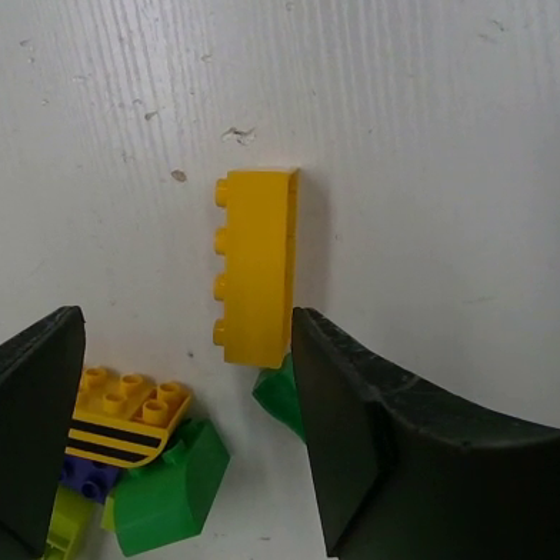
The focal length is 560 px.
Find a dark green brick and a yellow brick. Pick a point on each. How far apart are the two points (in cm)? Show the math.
Dark green brick: pixel (166, 487), depth ≈ 19.5 cm
Yellow brick: pixel (256, 266), depth ≈ 17.7 cm
Difference in the image plane ≈ 8.3 cm
Depth difference = 19.5 − 17.7 = 1.8 cm
Total distance = √(difference in the image plane² + depth difference²) = √(8.3² + 1.8²) = 8.5 cm
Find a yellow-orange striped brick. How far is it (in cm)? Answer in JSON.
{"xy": [123, 420], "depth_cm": 20.1}
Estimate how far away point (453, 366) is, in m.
0.198
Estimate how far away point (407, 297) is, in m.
0.197
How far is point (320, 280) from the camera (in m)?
0.204
